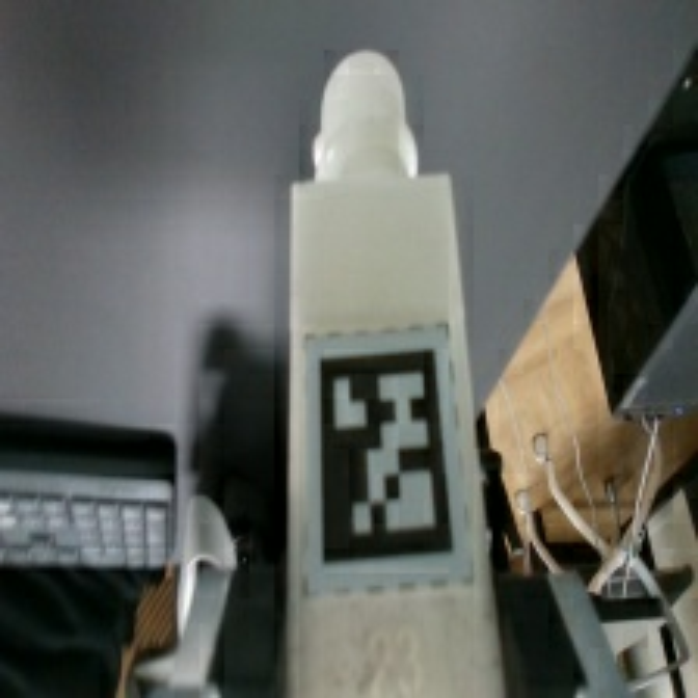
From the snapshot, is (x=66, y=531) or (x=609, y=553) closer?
(x=66, y=531)

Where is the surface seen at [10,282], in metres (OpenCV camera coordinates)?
(-0.205, -0.021, 0.295)

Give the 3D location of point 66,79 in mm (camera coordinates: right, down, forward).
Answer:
(-133, -69, 229)

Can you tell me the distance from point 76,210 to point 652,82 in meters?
0.31

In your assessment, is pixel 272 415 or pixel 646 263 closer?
pixel 272 415

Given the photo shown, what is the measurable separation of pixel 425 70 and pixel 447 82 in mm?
13

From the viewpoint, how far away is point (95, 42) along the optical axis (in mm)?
221

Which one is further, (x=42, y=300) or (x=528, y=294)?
(x=528, y=294)

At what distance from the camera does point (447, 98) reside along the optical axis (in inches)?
10.02

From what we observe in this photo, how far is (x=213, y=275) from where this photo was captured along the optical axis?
308 millimetres

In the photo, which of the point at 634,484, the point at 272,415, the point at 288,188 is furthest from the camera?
the point at 634,484

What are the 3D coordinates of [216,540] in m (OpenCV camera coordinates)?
(-0.108, 0.087, 0.387)

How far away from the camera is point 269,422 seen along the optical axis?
40.8cm

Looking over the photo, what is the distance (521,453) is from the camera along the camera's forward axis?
7.704 ft

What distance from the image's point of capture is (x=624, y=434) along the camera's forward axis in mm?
2355

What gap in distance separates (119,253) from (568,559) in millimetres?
2726

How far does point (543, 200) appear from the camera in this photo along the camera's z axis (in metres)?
0.30

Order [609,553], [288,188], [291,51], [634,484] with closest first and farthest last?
1. [291,51]
2. [288,188]
3. [609,553]
4. [634,484]

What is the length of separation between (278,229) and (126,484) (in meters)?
0.21

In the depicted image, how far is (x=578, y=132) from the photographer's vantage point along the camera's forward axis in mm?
275

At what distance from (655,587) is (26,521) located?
211.9 cm

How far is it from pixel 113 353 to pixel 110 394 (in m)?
0.03

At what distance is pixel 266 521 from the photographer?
48.0 centimetres
